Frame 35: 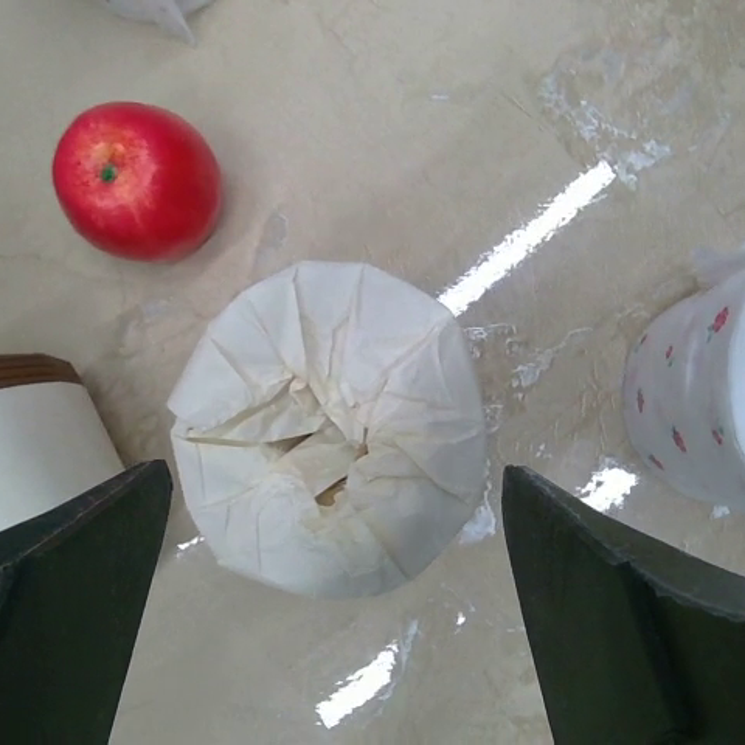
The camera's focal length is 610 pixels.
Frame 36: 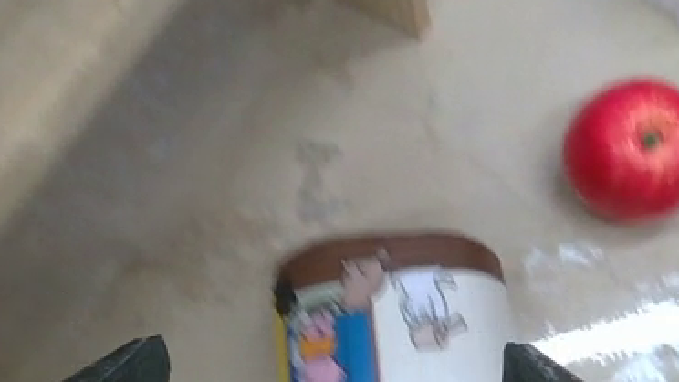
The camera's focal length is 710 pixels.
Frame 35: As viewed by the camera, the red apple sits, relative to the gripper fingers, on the left.
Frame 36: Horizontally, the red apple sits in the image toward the right.
